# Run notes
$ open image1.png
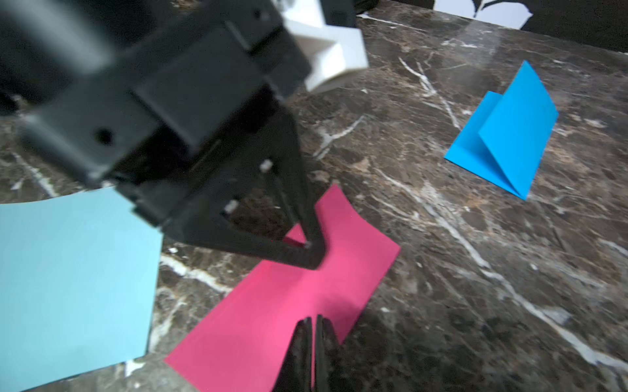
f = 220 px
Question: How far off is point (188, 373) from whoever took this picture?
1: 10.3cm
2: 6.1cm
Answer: 1

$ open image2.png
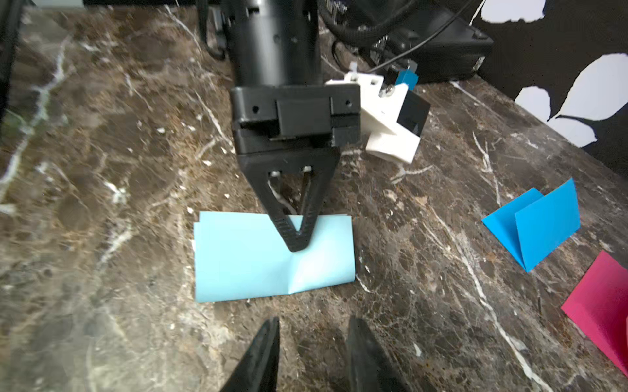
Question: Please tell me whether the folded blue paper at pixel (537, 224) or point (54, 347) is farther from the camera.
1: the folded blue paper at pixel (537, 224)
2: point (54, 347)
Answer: 1

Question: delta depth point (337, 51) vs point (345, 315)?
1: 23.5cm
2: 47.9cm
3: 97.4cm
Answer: 1

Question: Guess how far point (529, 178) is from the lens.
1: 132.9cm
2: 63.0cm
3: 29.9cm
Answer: 3

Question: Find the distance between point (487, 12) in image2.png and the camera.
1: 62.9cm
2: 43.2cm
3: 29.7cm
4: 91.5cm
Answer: 2

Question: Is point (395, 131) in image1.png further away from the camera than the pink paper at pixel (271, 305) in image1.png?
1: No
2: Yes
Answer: 2

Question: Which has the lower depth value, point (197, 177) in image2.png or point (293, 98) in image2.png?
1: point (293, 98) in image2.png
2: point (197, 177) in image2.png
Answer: 1

